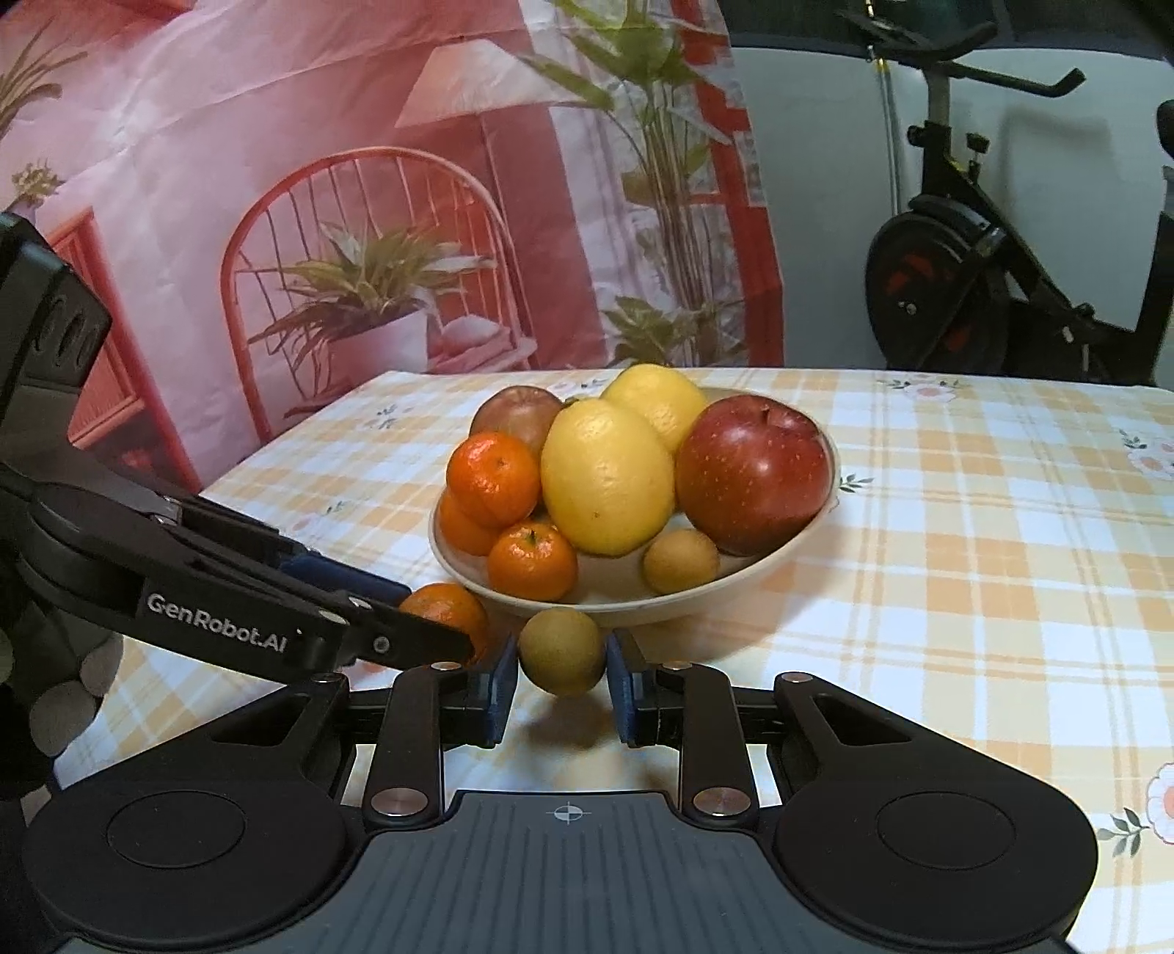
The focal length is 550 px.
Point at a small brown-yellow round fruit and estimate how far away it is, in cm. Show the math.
Pixel: (560, 643)
Edge pixels: (561, 607), (561, 696)
Apparent span = 696 - 607 = 89 px
Real span ≈ 2.4 cm
Depth = focal length · real span / apparent span = 550 · 2.4 / 89 = 14.8 cm
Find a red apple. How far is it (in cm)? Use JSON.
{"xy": [752, 461], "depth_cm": 18.4}
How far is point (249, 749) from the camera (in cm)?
6.1
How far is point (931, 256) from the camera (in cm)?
90.4
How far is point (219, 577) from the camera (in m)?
0.111
